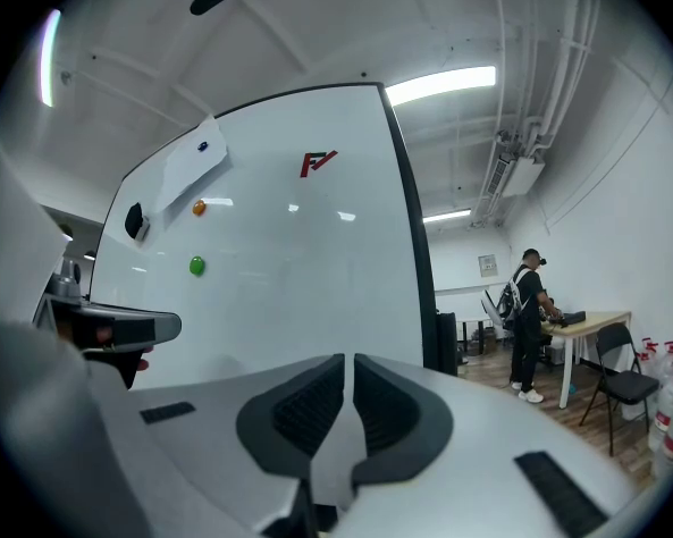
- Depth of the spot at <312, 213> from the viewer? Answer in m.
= 0.239
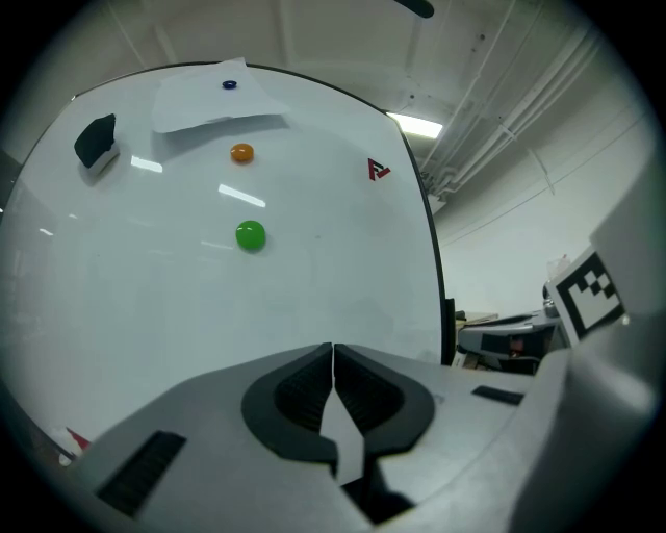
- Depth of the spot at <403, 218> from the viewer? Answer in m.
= 0.274
